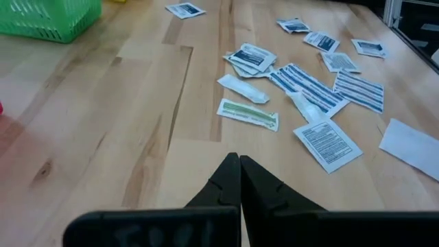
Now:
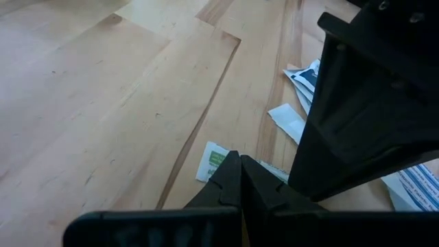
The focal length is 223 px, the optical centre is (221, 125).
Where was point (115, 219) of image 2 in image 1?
on the gripper
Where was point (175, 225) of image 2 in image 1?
on the gripper
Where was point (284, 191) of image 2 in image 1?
on the gripper
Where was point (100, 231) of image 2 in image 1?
on the gripper
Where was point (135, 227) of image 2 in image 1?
on the gripper
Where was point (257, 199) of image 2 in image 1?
on the gripper
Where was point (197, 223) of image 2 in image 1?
on the gripper
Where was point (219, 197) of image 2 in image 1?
on the gripper
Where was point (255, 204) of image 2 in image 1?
on the gripper
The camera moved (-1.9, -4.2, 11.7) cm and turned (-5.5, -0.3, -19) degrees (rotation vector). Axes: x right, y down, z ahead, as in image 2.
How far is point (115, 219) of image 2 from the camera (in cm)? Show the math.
In image 1: it moves with the camera, so can't triangulate
Estimated depth: about 3.5 cm
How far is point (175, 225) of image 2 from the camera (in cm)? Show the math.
In image 1: it moves with the camera, so can't triangulate
Estimated depth: about 3.5 cm
